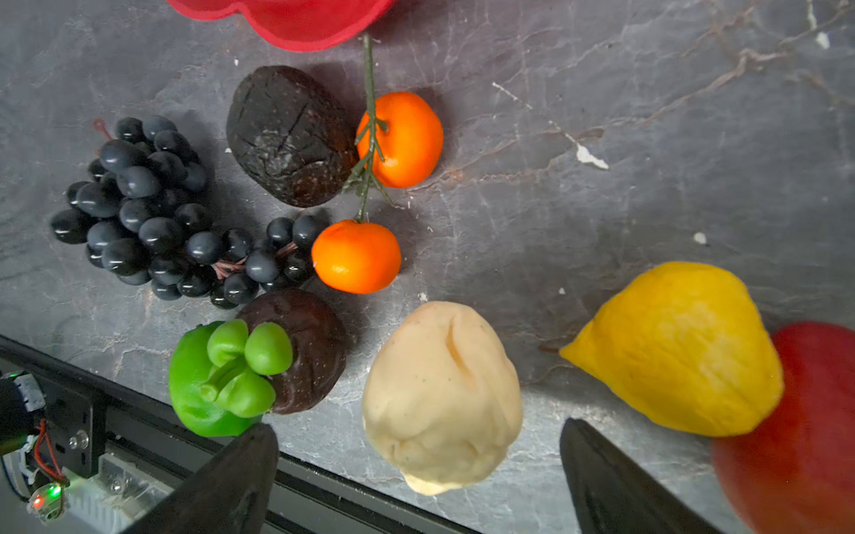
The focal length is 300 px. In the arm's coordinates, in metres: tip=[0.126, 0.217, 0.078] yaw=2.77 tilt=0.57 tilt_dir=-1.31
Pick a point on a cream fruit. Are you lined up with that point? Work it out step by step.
Cream fruit: at (442, 397)
Spot straight below the gripper: (421, 425)
Error right in the image ≈ 0.007 m
Error up in the image ≈ 0.008 m
Image right, in the arm's axes = (cos(yaw), sin(yaw)) = (cos(2.77), sin(2.77)) = (-0.932, 0.363)
Image up, in the arm's axes = (-sin(yaw), cos(yaw)) = (-0.363, -0.932)
Move = error right × image right + error up × image up = 0.007 × (-0.932, 0.363) + 0.008 × (-0.363, -0.932) = (-0.009, -0.005) m
Goal = tip + move = (0.126, 0.217) + (-0.009, -0.005) = (0.117, 0.212) m
Distance to move = √((-0.009)² + (-0.005)²) = 0.010 m
Lined up (within 0.02 m)? 0.010 < 0.02, so yes
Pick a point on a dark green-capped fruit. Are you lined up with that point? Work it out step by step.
Dark green-capped fruit: at (305, 352)
Spot straight below the gripper: (421, 425)
Error right in the image ≈ -0.065 m
Error up in the image ≈ 0.011 m
Image right, in the arm's axes = (cos(yaw), sin(yaw)) = (cos(2.77), sin(2.77)) = (-0.932, 0.363)
Image up, in the arm's axes = (-sin(yaw), cos(yaw)) = (-0.363, -0.932)
Move = error right × image right + error up × image up = -0.065 × (-0.932, 0.363) + 0.011 × (-0.363, -0.932) = (0.057, -0.034) m
Goal = tip + move = (0.126, 0.217) + (0.057, -0.034) = (0.183, 0.183) m
Distance to move = √(0.057² + (-0.034)²) = 0.066 m
Lined up (within 0.02 m)? 0.066 ≥ 0.02, so no
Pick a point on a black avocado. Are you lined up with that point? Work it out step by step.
Black avocado: at (292, 134)
Spot straight below the gripper: (421, 425)
Error right in the image ≈ -0.061 m
Error up in the image ≈ 0.103 m
Image right, in the arm's axes = (cos(yaw), sin(yaw)) = (cos(2.77), sin(2.77)) = (-0.932, 0.363)
Image up, in the arm's axes = (-sin(yaw), cos(yaw)) = (-0.363, -0.932)
Move = error right × image right + error up × image up = -0.061 × (-0.932, 0.363) + 0.103 × (-0.363, -0.932) = (0.019, -0.118) m
Goal = tip + move = (0.126, 0.217) + (0.019, -0.118) = (0.145, 0.099) m
Distance to move = √(0.019² + (-0.118)²) = 0.120 m
Lined up (within 0.02 m)? 0.120 ≥ 0.02, so no
